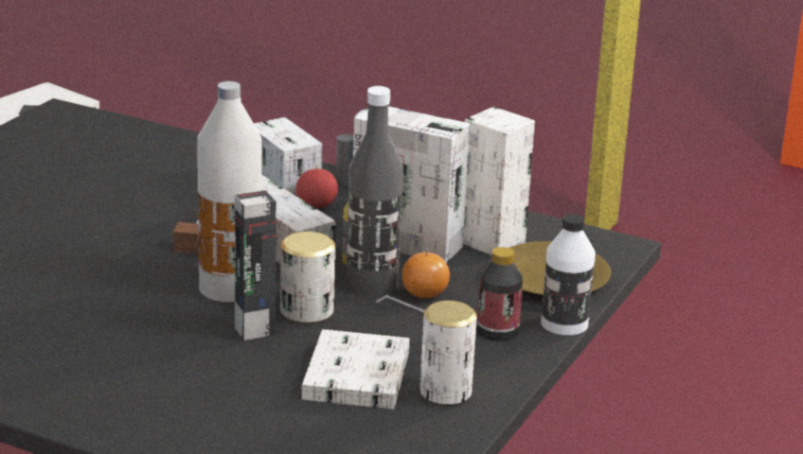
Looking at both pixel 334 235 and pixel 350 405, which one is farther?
pixel 334 235

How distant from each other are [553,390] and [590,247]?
1.61 m

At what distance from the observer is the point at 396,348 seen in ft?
7.53

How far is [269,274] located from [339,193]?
49.1cm

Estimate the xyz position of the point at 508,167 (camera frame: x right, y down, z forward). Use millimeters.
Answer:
(159, -87, 2546)

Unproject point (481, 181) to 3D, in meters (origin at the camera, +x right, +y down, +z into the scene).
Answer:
(0.119, -0.069, 2.573)

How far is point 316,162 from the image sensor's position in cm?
277.3

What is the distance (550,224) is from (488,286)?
15.74 inches

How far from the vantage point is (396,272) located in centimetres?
248.4

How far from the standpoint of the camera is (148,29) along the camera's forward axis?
19.759 feet

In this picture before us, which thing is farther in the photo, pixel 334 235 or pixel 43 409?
pixel 334 235

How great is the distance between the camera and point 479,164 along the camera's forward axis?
2.56 m

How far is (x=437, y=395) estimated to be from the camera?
2.20 m

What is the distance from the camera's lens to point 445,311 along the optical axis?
2.19m

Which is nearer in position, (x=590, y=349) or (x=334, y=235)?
(x=334, y=235)

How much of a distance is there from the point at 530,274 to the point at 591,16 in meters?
3.92

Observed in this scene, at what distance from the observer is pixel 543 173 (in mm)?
5031
